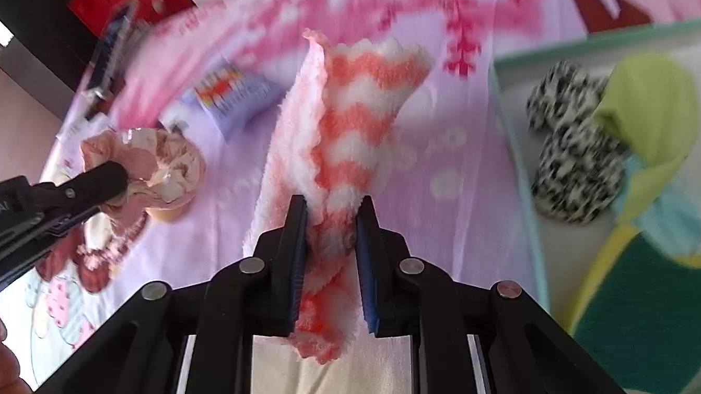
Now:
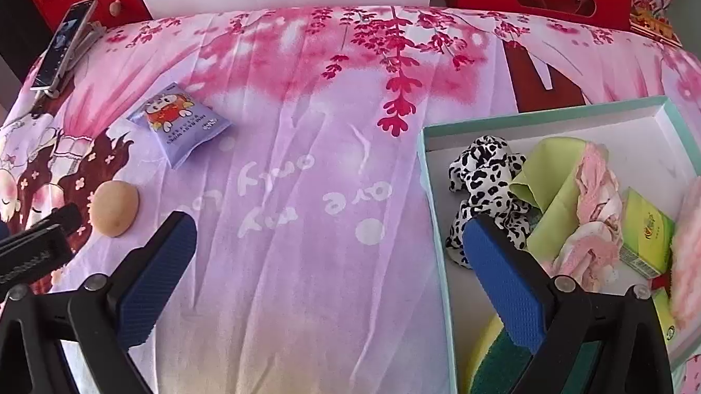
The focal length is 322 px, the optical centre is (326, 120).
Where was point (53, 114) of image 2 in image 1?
[107, 113]
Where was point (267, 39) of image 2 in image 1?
[314, 2]
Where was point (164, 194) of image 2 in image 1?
[221, 170]
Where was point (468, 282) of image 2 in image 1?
[560, 236]
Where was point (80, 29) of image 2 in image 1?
[124, 30]
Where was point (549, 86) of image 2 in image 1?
[615, 12]
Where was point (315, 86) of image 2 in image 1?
[371, 39]
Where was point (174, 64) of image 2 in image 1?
[223, 43]
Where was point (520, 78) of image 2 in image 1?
[584, 5]
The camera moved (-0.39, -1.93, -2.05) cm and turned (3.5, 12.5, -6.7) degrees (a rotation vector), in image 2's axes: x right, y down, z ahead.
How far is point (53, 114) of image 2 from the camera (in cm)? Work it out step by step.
Same point in image 1: (107, 113)
Lens distortion: too large to triangulate
Estimated depth ≈ 30.7 cm
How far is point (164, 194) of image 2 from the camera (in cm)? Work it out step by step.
Same point in image 1: (221, 170)
Lens distortion: too large to triangulate
Estimated depth ≈ 22.9 cm
